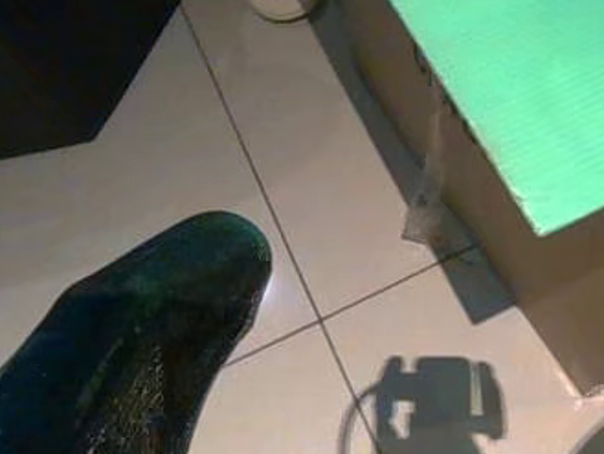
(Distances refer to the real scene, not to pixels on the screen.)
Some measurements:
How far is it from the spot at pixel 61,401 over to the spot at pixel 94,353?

0.5 cm

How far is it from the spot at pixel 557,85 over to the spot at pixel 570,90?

0.5 cm

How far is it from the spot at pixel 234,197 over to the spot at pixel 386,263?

20.4 cm

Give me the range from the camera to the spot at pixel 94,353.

6.9 cm

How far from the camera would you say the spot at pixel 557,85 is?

26.0 cm

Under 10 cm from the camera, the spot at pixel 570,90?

no

